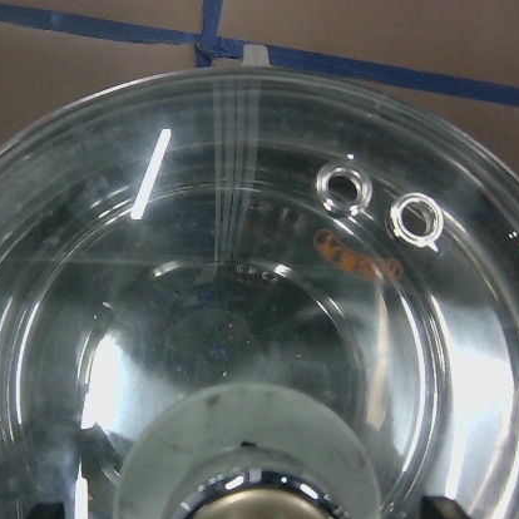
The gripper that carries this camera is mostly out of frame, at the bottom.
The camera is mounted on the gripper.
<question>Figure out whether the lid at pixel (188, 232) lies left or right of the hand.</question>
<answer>Easy: left.</answer>
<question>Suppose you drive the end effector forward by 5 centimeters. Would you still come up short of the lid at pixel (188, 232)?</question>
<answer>Yes</answer>
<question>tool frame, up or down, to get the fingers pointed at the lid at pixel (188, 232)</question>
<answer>Move up.</answer>
